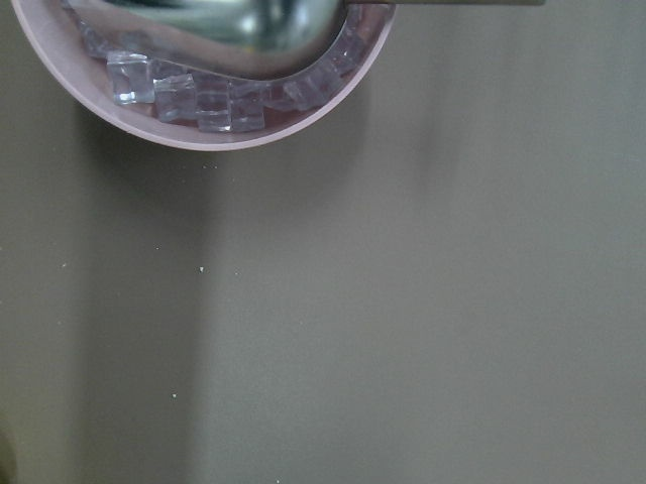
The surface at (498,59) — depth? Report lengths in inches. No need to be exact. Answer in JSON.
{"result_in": 13}
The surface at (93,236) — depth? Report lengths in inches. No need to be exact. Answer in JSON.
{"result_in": 13}
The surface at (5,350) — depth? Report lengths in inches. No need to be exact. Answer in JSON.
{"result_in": 13}
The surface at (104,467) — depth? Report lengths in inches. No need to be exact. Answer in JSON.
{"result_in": 14}
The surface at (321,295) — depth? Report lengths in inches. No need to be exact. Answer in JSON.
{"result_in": 14}
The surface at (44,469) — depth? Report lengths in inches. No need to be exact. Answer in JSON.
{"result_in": 14}
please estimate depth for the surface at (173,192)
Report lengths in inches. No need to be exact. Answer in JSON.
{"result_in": 13}
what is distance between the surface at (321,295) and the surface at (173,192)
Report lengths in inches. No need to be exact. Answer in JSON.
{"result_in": 5}
